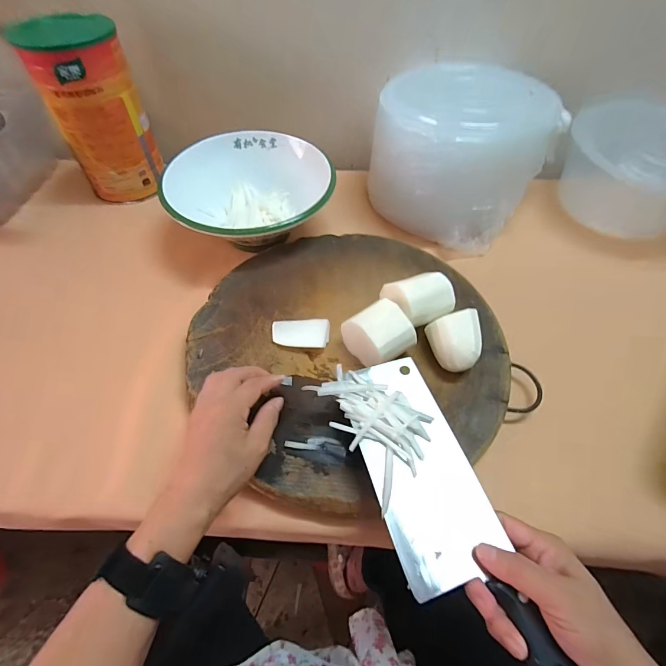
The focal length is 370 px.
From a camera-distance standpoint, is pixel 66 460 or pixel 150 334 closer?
pixel 66 460

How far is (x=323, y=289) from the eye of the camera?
470 mm

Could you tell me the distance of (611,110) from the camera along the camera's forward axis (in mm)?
548

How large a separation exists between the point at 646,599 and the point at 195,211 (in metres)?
1.32

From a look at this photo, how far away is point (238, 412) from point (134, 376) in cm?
20.0

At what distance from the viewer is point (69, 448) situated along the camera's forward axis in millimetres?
393

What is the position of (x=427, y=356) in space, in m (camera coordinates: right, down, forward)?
(0.104, 0.026, 0.409)

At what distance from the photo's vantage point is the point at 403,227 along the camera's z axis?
1.980ft

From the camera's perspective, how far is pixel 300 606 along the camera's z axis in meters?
0.88

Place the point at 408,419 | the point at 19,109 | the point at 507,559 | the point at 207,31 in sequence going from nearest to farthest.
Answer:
the point at 507,559
the point at 408,419
the point at 19,109
the point at 207,31

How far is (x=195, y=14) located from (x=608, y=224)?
2.628 feet

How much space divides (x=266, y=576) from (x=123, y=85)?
1045 mm

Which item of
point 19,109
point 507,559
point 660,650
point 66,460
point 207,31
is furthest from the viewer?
point 660,650

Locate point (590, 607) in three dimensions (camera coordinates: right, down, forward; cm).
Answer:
(16.1, 17.2, 23.3)

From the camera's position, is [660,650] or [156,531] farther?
[660,650]

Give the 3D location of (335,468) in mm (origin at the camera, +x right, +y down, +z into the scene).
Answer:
(2, 126, 343)

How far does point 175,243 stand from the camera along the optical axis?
566 mm

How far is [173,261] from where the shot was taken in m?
0.55

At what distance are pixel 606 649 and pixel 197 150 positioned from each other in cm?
67.1

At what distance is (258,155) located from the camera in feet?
1.93

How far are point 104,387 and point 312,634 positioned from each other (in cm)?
80.6

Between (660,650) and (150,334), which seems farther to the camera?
(660,650)

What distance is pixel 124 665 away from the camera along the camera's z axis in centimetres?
23.2
